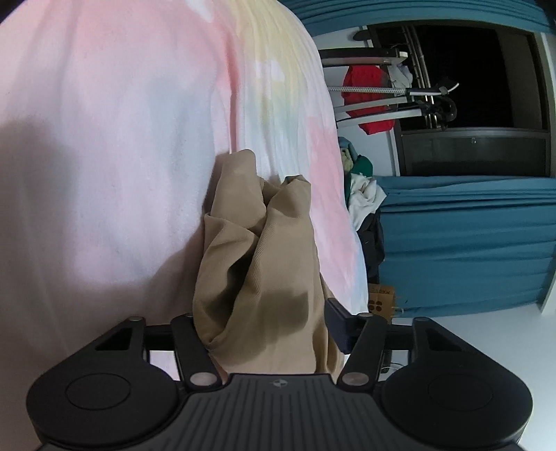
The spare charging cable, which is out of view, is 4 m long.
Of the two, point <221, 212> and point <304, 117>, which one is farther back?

Probably point <304, 117>.

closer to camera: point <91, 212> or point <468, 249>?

The closer one is point <91, 212>.

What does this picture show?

A crumpled greyish-brown cloth lies on a pale pastel surface in front of a black gripper, with a blue-fronted piece of furniture and hanging fabrics in the background.

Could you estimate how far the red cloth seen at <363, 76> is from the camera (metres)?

It's about 1.055m away.

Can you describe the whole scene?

A wrist or hand-held camera looks across a pale pink and yellowish fabric-like surface, where a crumpled greyish-brown cloth sits by the black gripper at the bottom. On the right, tilted in view, are blue panels with dark openings, along with a red fabric and other items near some metal bars. A white area fills the lower right corner.

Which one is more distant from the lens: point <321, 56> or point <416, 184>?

Point <416, 184>, I'd say.

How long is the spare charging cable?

4 m

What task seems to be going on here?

Handling or picking up a cloth

